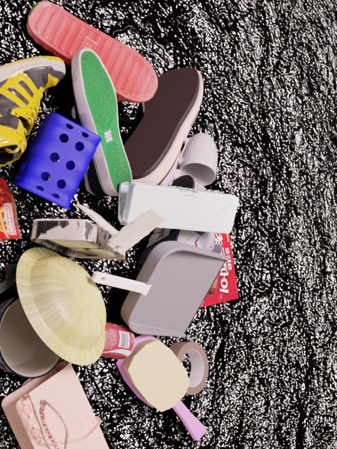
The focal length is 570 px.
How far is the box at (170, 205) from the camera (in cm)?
91.8
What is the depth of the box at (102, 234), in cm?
83.1
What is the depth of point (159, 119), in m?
0.999
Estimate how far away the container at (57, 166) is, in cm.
83.0
